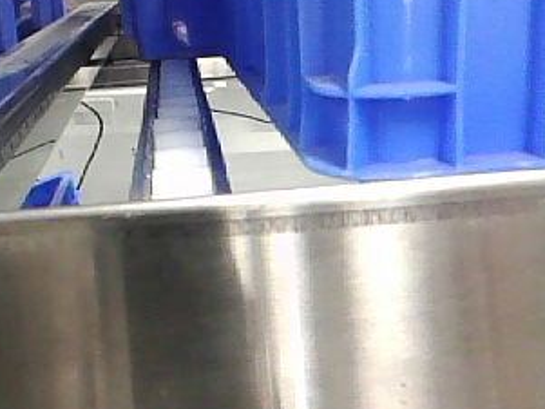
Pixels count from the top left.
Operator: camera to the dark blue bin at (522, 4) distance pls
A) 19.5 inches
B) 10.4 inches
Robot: B) 10.4 inches
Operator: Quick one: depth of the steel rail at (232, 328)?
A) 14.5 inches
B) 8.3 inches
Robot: B) 8.3 inches
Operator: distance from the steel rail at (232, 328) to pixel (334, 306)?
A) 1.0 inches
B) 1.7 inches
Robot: A) 1.0 inches
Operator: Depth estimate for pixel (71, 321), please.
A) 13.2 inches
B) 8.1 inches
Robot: B) 8.1 inches
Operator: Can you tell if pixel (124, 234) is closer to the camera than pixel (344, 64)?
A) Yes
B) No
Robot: A) Yes
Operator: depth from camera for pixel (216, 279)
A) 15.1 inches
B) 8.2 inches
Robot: B) 8.2 inches
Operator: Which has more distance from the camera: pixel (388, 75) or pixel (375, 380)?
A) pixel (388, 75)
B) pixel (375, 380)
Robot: A) pixel (388, 75)
